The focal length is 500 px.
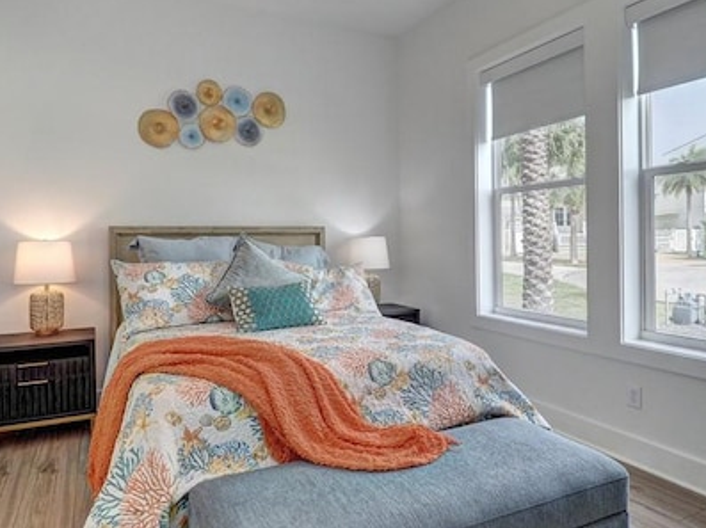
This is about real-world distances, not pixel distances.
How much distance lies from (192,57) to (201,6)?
40 cm

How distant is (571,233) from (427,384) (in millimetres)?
1654

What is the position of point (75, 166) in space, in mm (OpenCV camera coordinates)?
(-1868, -658, 3151)

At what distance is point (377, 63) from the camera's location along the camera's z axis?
4.25 metres

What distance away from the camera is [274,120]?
3.78 metres

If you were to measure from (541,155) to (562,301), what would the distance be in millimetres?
934

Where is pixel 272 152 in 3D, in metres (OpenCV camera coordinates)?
(-0.64, -0.88, 3.81)

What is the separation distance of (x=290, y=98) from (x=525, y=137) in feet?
5.83

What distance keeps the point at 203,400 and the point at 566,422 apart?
89.5 inches

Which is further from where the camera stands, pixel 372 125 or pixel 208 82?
pixel 372 125

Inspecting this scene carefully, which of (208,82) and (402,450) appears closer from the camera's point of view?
(402,450)

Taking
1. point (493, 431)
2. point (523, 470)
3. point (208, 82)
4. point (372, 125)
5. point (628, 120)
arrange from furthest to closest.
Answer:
point (372, 125), point (208, 82), point (628, 120), point (493, 431), point (523, 470)

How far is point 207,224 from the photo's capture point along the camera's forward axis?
141 inches

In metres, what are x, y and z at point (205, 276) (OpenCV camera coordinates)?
(-0.88, 0.07, 2.86)

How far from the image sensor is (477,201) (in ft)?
11.7

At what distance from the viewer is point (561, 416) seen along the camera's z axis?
10.0 ft

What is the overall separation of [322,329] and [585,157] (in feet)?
5.74

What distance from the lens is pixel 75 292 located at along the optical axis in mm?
3173

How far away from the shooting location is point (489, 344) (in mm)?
3548

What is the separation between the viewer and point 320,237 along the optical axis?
3.93 metres

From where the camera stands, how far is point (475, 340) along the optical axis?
3647 millimetres

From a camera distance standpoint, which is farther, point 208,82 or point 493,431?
point 208,82

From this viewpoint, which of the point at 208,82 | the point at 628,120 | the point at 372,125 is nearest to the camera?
the point at 628,120
